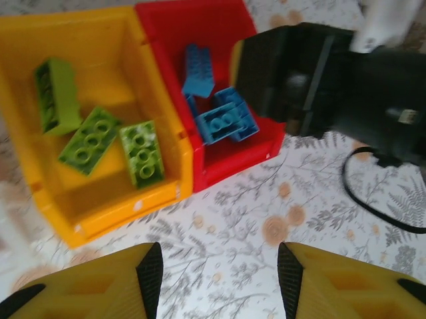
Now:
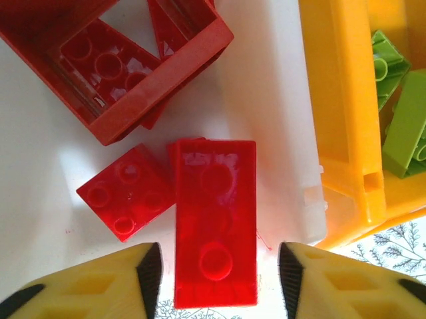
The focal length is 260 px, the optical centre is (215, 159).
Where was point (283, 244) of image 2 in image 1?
on the gripper
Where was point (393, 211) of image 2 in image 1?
[111, 209]
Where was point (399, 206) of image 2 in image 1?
[116, 205]
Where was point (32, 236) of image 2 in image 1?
out of view
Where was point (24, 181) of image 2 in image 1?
out of view
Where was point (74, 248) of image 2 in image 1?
out of view
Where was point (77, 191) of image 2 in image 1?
out of view
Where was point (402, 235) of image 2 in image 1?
[170, 232]
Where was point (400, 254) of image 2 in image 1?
[172, 246]
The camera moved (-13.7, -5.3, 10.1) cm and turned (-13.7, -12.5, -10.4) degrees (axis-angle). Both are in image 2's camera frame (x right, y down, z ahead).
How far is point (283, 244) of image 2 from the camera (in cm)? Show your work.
Same point in image 1: it moves with the camera, so can't triangulate
Depth ≈ 8.9 cm
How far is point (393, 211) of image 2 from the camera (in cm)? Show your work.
Same point in image 1: (111, 209)
Lens distortion: small
Corrected for the turn = (111, 209) rotated by (13.7, 12.5, 10.4) degrees = (172, 132)
Disparity in x = 172 - 393 = -221 px
Pixels from centre = 172 - 215 = -43 px
Depth = (focal length × move right - pixels from centre × move ahead) / disparity = (260 × (-13.7) - (-43) × 10.1) / (-221) = (-3562 - (-434.3)) / (-221) = -3127.7 / (-221) = 14.2 cm
